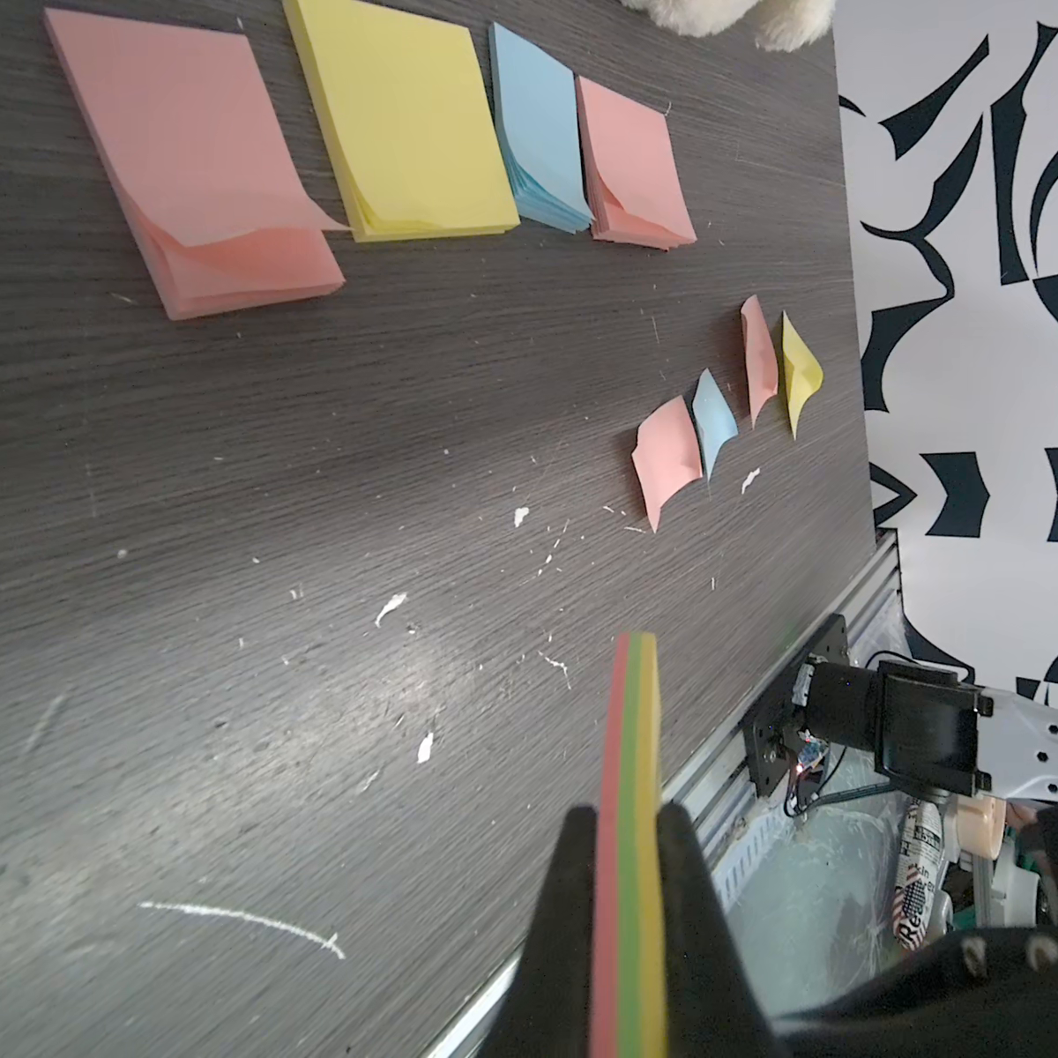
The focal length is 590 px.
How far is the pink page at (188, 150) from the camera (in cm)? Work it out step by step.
Real size ≈ 5.4 cm
Opposite edges: (112, 183), (274, 114)
Size in the image = sqrt((274 - 112)^2 + (183 - 114)^2) = 176 px
Depth = focal length * real size / size in the image = 590 * 5.4 / 176 = 18.1 cm
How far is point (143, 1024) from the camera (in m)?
0.177
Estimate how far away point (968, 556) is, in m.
0.717
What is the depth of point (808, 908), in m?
0.544
